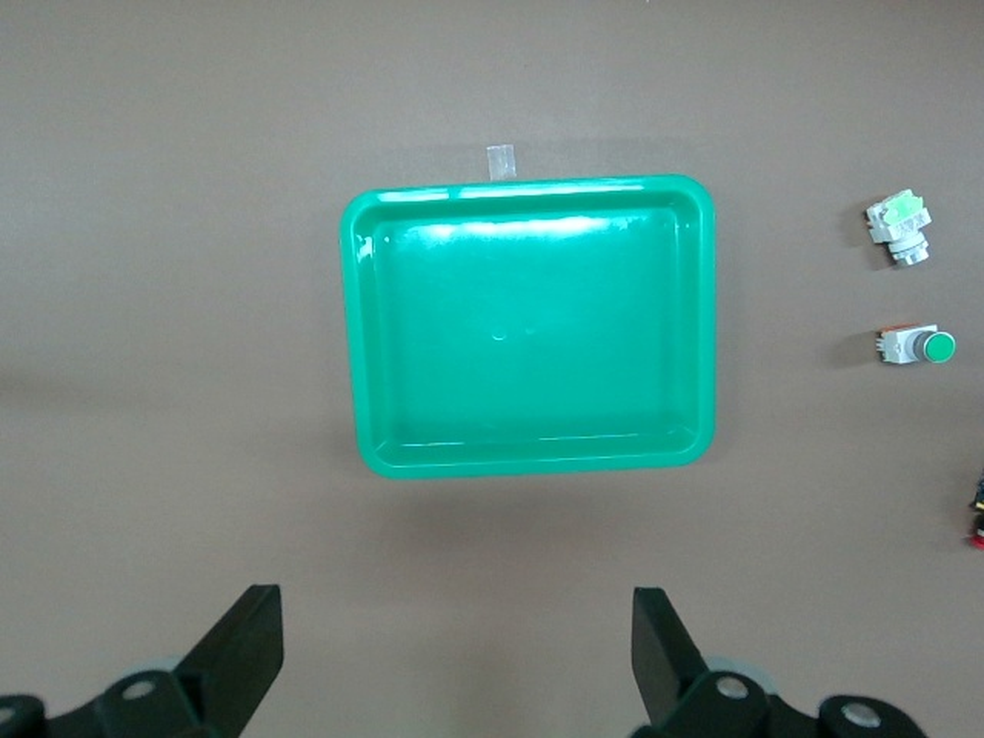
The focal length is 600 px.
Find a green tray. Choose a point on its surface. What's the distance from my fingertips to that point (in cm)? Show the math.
Where the fingertips would meet: pixel (459, 600), depth ≈ 16.4 cm
Green tray: pixel (528, 323), depth ≈ 56.5 cm
Ahead = object depth - fingertip depth = 56.5 - 16.4 = 40.1 cm
Right of the fingertips ≈ 4.0 cm
Down from the fingertips ≈ -11.1 cm
Straight-line distance = sqrt(ahead^2 + right^2 + down^2) = sqrt(40.1^2 + 4.0^2 + (-11.1)^2) = 41.8 cm
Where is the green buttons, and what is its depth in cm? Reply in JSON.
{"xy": [898, 225], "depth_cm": 53.7}
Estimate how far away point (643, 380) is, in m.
0.574
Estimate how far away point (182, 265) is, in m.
0.559
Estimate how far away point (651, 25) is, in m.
0.520
